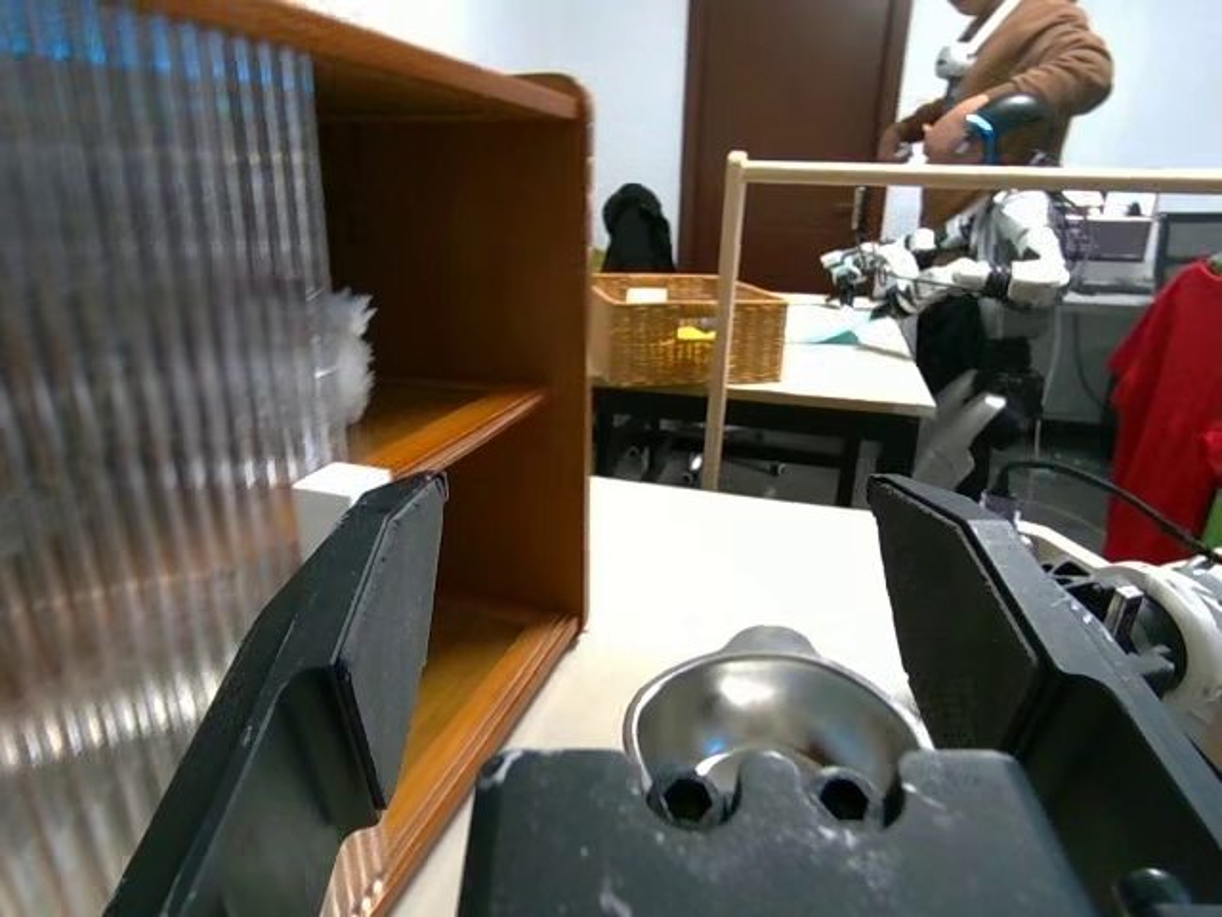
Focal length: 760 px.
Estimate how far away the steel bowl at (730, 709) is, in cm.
36.2
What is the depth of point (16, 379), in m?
0.150
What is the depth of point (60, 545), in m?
0.161
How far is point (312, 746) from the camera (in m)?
0.071
